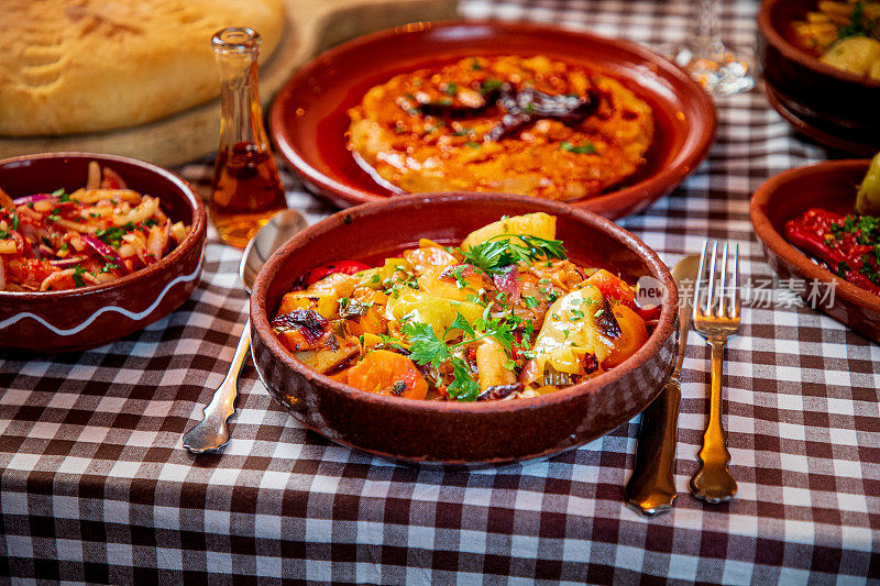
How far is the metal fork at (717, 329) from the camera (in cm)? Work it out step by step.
Endpoints: (717, 240), (714, 503)
True size: about 15.0 cm
Size in the image = sqrt((717 - 714)^2 + (503 - 240)^2) = 263 px
Focal length: about 1380 px
Depth = focal length * true size / size in the image = 1380 * 15.0 / 263 = 78.7 cm
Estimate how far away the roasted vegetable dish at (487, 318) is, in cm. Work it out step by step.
Endpoints: (300, 361), (622, 279)
True size: about 18.1 cm
Size in the image = sqrt((622 - 300)^2 + (361 - 279)^2) = 332 px
Depth = focal length * true size / size in the image = 1380 * 18.1 / 332 = 75.2 cm
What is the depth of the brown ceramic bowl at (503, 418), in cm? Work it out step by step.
Endpoints: (250, 327), (678, 327)
True size: about 21.7 cm
Size in the image = 678 - 250 = 428 px
Depth = focal length * true size / size in the image = 1380 * 21.7 / 428 = 70.0 cm
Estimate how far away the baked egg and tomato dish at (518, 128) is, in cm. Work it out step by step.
Endpoints: (349, 118), (654, 133)
True size: about 21.8 cm
Size in the image = sqrt((654 - 349)^2 + (133 - 118)^2) = 305 px
Depth = focal length * true size / size in the image = 1380 * 21.8 / 305 = 98.6 cm
